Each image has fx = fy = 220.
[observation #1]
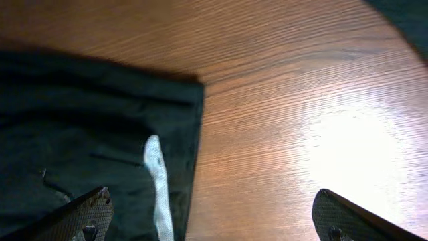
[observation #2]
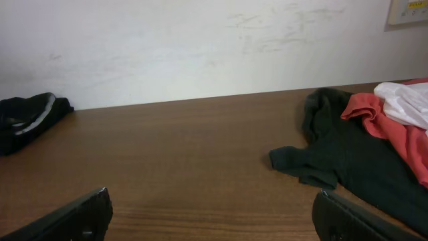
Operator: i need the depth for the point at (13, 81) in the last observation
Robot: roughly 68.9 cm
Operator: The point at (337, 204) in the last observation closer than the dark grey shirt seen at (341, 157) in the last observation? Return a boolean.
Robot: true
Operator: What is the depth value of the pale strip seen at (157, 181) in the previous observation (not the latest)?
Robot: roughly 25.4 cm
